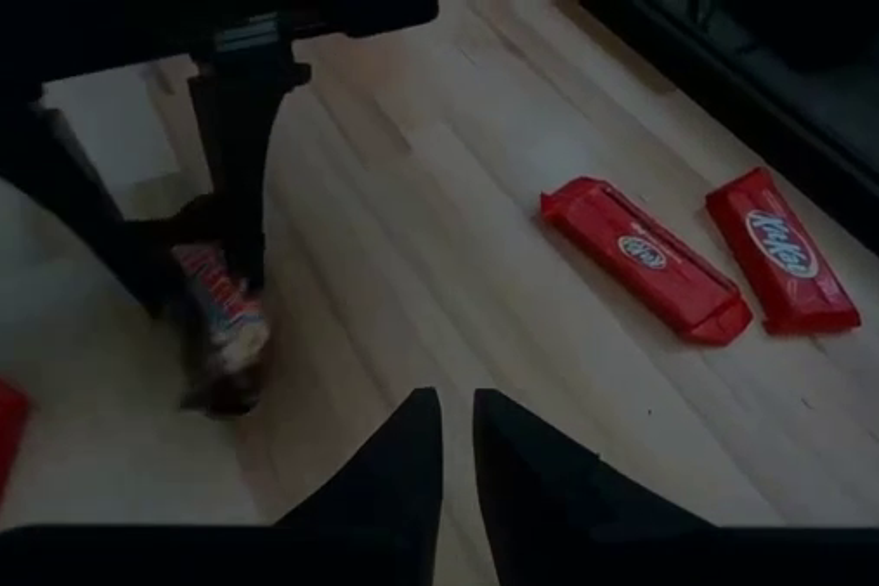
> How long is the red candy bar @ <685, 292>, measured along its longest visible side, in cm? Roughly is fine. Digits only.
9
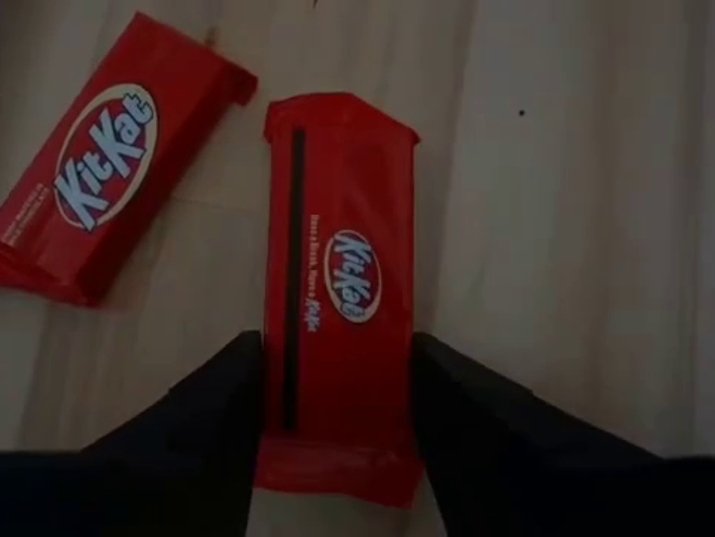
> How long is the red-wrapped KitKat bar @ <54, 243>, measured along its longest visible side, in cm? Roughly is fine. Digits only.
6
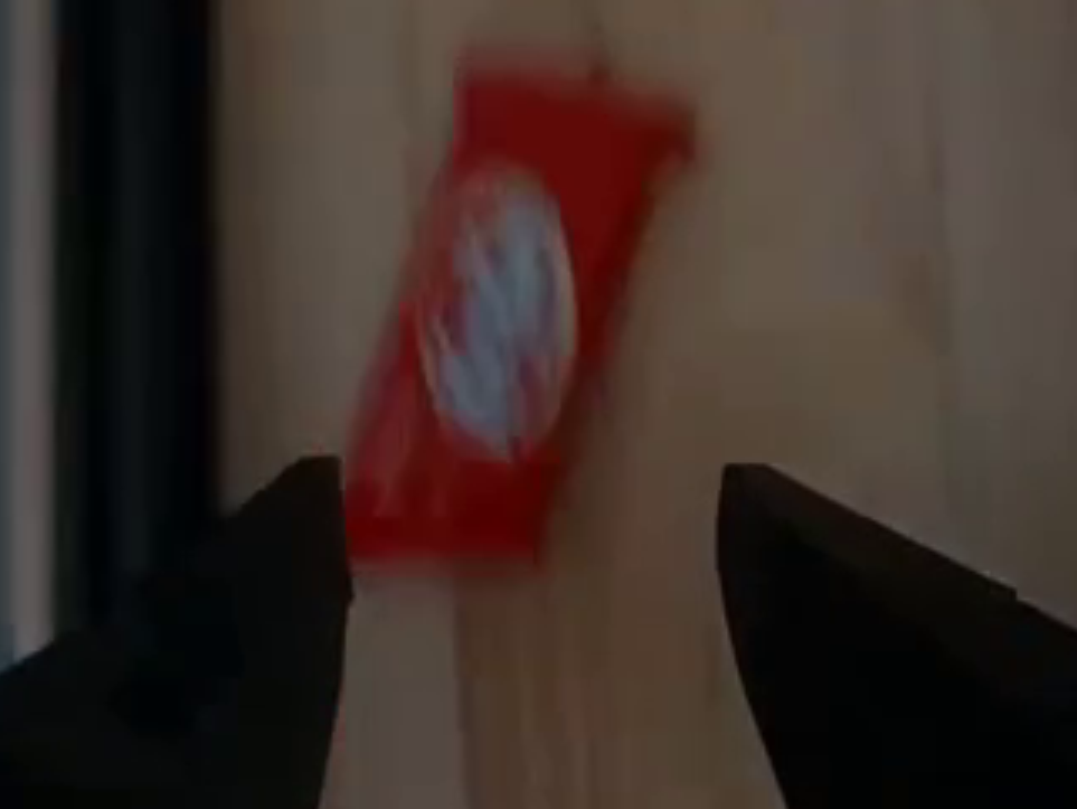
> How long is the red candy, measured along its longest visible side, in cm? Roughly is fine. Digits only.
7
